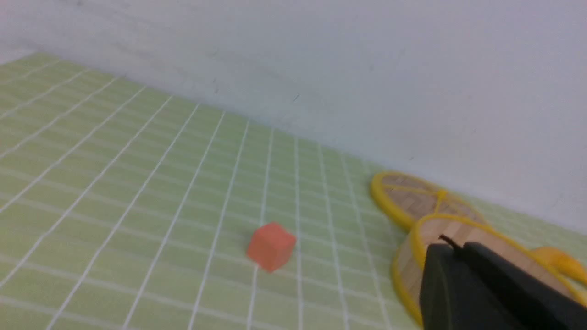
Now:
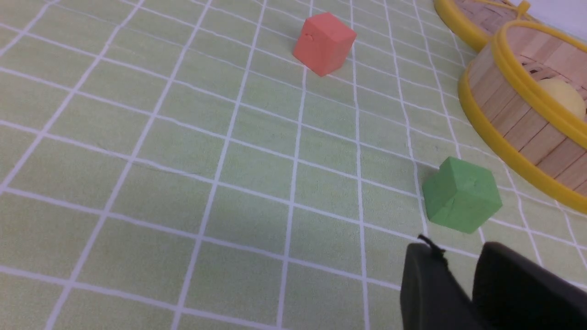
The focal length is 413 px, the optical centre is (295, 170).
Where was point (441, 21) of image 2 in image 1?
[375, 206]
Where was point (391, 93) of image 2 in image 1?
[331, 282]
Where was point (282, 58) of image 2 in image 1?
[237, 260]
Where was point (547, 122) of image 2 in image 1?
hidden
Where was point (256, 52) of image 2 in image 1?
[213, 258]
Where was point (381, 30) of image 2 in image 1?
[323, 222]
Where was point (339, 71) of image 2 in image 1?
[286, 265]
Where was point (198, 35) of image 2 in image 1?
[165, 247]
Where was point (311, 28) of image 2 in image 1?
[259, 238]
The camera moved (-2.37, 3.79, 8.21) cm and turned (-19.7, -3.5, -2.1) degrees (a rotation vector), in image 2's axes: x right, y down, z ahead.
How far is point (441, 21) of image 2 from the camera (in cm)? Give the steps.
In image 1: (375, 206)
Lens distortion: small
Corrected for the turn = (375, 206) rotated by (19.7, 3.5, 2.1) degrees = (406, 65)
Disparity in y = 65 - 21 = 44 px
Pixels from centre = 65 - 170 = -105 px
Depth = (focal length * move down - pixels from centre * move ahead) / disparity = (413 * 3.79 - (-105) * 8.21) / 44 = (1565.27 - (-862.05)) / 44 = 2427.32 / 44 = 55.2 cm
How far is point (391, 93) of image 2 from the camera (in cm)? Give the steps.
In image 1: (331, 282)
Lens distortion: small
Corrected for the turn = (331, 282) rotated by (19.7, 3.5, 2.1) degrees = (354, 139)
Disparity in y = 139 - 93 = 46 px
Pixels from centre = 139 - 170 = -31 px
Depth = (focal length * move down - pixels from centre * move ahead) / disparity = (413 * 3.79 - (-31) * 8.21) / 46 = (1565.27 - (-254.51)) / 46 = 1819.78 / 46 = 39.6 cm
